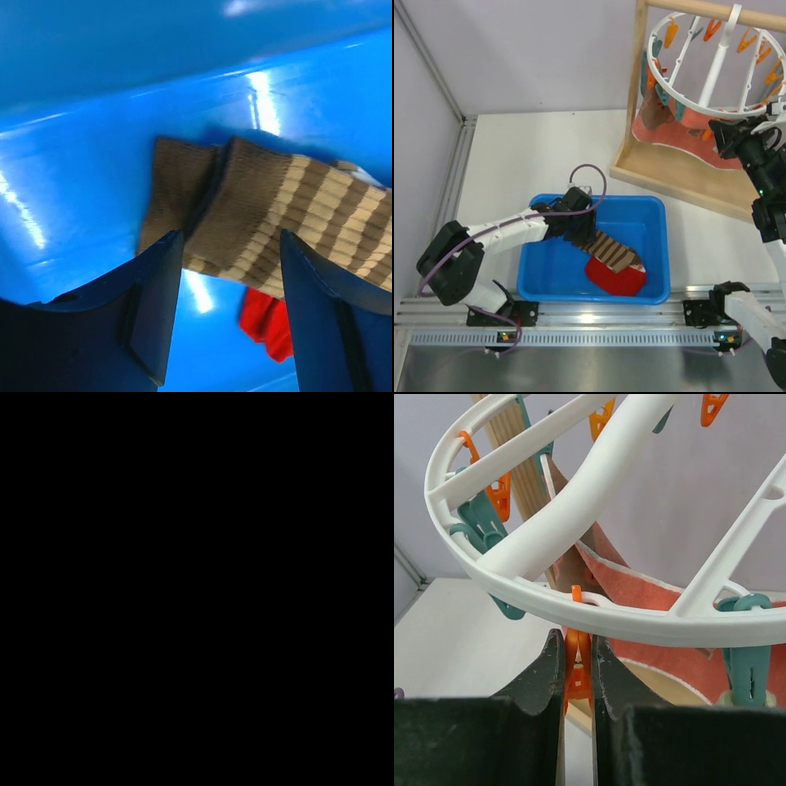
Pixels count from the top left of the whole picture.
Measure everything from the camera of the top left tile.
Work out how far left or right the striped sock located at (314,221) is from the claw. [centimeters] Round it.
For the striped sock located at (314,221): 4 cm to the right.

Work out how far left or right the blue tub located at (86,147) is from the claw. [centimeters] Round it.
For the blue tub located at (86,147): 6 cm to the left.

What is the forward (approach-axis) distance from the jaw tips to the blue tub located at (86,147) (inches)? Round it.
Estimated 1 in.

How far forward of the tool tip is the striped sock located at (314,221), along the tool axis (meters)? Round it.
Approx. 0.01 m.

